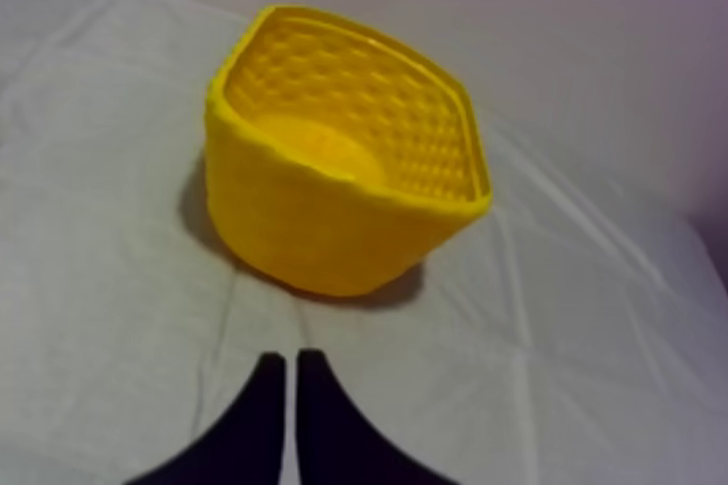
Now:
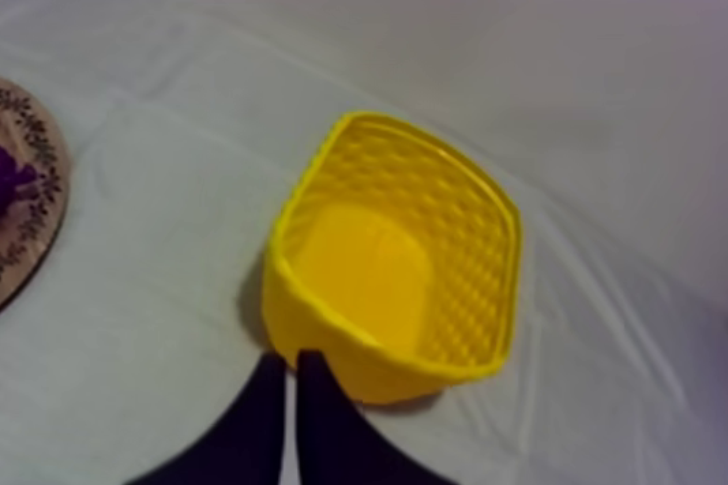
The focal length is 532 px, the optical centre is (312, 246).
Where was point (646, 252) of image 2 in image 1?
[593, 156]
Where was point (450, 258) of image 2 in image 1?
[399, 151]
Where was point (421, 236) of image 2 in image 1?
[365, 138]
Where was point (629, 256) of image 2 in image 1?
[576, 161]
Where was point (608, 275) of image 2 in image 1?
[561, 176]
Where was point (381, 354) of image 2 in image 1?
[353, 191]
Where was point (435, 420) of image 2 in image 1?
[422, 313]
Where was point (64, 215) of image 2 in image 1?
out of view
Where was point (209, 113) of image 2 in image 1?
[126, 52]
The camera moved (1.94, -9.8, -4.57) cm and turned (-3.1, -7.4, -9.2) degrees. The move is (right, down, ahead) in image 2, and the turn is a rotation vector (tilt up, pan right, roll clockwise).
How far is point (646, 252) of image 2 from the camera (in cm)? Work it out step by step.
Same point in image 1: (593, 156)
Lens distortion: too large to triangulate
Estimated depth ≈ 64.7 cm
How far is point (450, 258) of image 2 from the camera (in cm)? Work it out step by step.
Same point in image 1: (399, 151)
Lens distortion: small
Without the rotation = (399, 151) rotated by (3.1, 7.4, 9.2) degrees = (490, 139)
Disparity in y = 139 - 258 = -119 px
Pixels from centre = 139 - 246 = -107 px
Depth = (focal length * move down - pixels from centre * move ahead) / disparity = (532 * (-9.8) - (-107) * (-4.57)) / (-119) = (-5213.6 - 488.99) / (-119) = -5702.59 / (-119) = 47.9 cm
